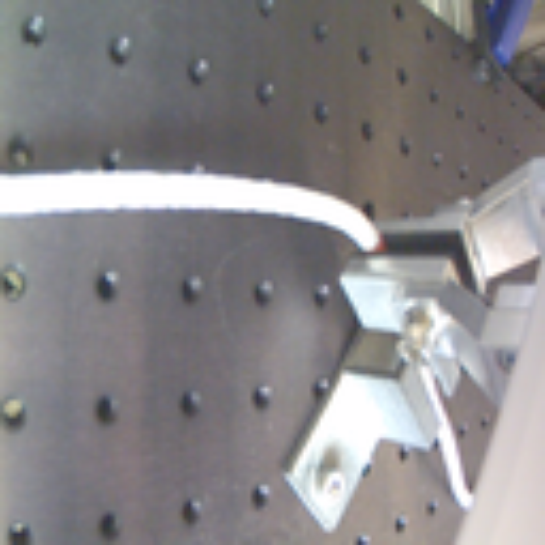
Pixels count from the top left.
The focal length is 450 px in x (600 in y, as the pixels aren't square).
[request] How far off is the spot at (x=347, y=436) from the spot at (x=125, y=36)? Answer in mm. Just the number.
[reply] 124
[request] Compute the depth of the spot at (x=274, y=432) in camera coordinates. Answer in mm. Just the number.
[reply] 141
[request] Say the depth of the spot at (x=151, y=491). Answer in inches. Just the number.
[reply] 4.6
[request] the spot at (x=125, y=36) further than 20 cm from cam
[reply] No
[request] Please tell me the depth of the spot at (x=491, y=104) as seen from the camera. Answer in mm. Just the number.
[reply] 239
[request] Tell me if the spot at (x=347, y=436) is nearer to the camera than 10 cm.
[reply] No
